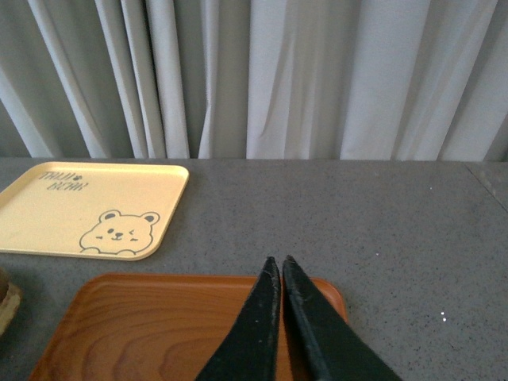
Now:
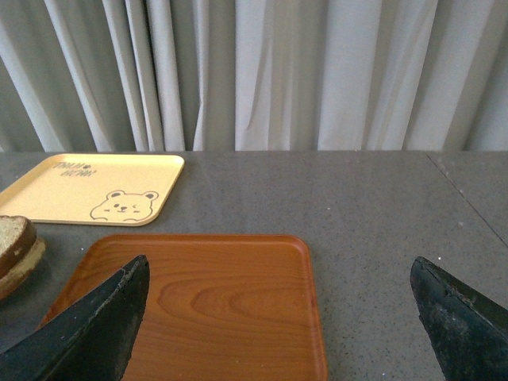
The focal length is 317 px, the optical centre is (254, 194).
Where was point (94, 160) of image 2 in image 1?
[86, 170]
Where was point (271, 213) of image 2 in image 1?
[293, 244]
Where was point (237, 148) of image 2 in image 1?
[249, 156]
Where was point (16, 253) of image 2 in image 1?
out of view
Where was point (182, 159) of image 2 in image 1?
[186, 171]
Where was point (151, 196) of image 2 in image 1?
[151, 219]
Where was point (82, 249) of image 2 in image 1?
[69, 292]
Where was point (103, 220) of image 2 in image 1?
[95, 251]
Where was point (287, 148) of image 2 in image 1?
[306, 156]
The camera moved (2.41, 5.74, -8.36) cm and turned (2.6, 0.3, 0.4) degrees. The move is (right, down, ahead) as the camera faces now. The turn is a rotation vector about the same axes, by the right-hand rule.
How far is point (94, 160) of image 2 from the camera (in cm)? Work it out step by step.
Match in image 1: (86, 170)
Lens distortion: small
With the camera's turn undone = (86, 170) rotated by (-2.6, -0.3, -0.4) degrees = (84, 186)
Disparity in y = 186 − 160 = 26 px
Pixels from centre = 186 − 194 = -8 px
Depth = (focal length × move down − pixels from centre × move ahead) / disparity = (317 × 5.74 − (-8) × (-8.36)) / 26 = (1819.58 − 66.88) / 26 = 1752.7 / 26 = 67.4 cm
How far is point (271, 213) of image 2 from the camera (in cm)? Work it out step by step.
Match in image 1: (293, 244)
Lens distortion: small
With the camera's turn undone = (293, 244) rotated by (-2.6, -0.3, -0.4) degrees = (292, 259)
Disparity in y = 259 − 213 = 46 px
Pixels from centre = 259 − 194 = 65 px
Depth = (focal length × move down − pixels from centre × move ahead) / disparity = (317 × 5.74 − 65 × (-8.36)) / 46 = (1819.58 − (-543.4)) / 46 = 2362.98 / 46 = 51.4 cm
